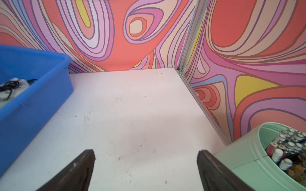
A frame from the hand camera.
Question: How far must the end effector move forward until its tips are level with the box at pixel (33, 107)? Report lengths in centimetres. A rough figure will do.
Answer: 16 cm along the approach axis.

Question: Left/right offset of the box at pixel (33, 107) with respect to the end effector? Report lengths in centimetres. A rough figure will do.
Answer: 29 cm to the left, more or less.

